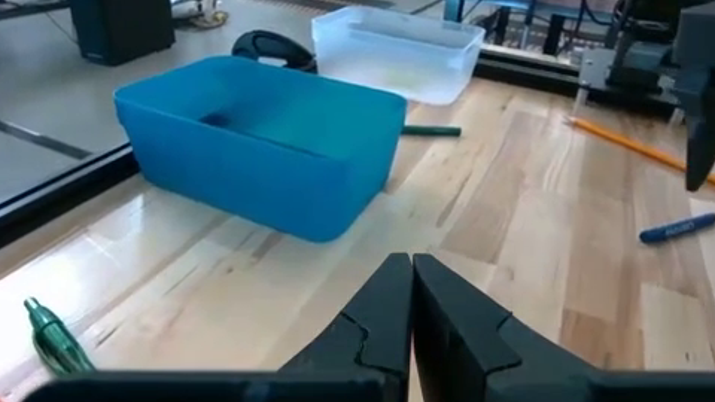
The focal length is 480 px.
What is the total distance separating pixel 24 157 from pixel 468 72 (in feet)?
7.05

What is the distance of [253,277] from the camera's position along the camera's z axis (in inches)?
11.52

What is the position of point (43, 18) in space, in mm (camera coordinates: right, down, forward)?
(-2379, -1386, 3691)

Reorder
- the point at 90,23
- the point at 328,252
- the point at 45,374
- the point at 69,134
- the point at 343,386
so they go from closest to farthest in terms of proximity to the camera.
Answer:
1. the point at 343,386
2. the point at 45,374
3. the point at 328,252
4. the point at 69,134
5. the point at 90,23

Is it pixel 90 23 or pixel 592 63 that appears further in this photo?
pixel 90 23

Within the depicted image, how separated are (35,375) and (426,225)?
24.1 centimetres

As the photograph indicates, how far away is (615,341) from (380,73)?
38.6 centimetres

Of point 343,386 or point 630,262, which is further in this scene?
point 630,262

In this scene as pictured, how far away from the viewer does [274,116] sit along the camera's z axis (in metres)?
0.43

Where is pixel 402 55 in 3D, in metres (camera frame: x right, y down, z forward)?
(0.051, -0.161, 0.532)

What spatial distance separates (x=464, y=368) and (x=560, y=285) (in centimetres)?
26.2

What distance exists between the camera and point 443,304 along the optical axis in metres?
0.08

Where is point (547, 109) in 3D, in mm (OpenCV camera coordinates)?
(223, -108, 556)

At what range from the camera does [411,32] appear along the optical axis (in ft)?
2.02

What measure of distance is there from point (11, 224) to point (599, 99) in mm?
594

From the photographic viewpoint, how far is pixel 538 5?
147.5 cm

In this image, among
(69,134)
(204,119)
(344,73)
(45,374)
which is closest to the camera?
(45,374)

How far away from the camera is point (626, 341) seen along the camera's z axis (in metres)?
0.26

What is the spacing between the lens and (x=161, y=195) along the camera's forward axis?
1.175ft

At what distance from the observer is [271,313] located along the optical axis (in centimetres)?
26.9

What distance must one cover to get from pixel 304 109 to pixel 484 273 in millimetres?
210

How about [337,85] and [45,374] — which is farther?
[337,85]

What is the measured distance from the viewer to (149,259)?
300 mm
